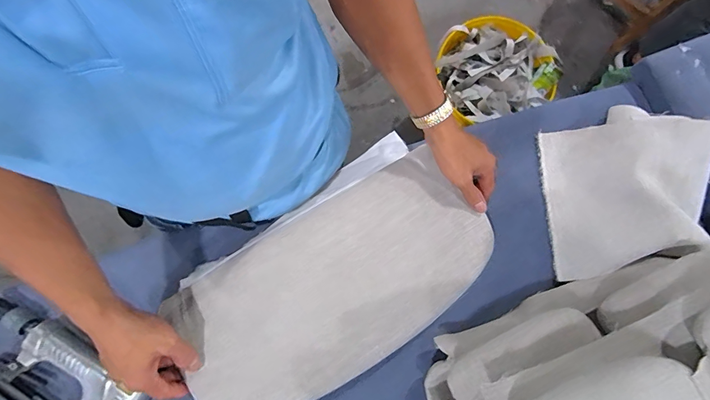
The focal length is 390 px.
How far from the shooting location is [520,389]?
1.200ft

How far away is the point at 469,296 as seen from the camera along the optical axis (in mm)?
557

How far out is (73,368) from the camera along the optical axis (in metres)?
0.53

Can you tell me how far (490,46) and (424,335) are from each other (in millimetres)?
821

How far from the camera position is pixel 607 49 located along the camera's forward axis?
139.8 cm

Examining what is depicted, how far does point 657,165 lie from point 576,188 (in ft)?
0.34

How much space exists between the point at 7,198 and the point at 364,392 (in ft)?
1.48

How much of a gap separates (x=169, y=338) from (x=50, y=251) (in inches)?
5.77

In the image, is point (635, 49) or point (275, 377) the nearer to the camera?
point (275, 377)

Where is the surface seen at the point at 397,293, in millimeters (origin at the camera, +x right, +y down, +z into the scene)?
(55, 114, 480)

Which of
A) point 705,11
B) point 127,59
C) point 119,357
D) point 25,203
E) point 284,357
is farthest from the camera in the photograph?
point 705,11

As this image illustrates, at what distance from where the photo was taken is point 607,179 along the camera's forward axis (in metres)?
0.52

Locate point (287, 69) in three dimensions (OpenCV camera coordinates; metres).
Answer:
(-0.053, -0.107, 0.316)

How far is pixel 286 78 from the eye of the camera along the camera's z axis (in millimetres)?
322

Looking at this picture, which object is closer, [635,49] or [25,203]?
[25,203]

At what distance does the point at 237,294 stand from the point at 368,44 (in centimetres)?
34.4

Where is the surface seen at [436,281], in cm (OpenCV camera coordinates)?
(10.4, 10.2, 48.6)

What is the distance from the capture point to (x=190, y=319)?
1.680 ft

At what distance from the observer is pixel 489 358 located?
417 mm

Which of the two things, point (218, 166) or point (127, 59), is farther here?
point (218, 166)

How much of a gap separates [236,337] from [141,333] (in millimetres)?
110

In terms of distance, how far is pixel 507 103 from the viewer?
0.98m

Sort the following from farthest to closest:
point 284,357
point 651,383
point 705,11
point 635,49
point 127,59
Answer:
point 635,49
point 705,11
point 284,357
point 651,383
point 127,59
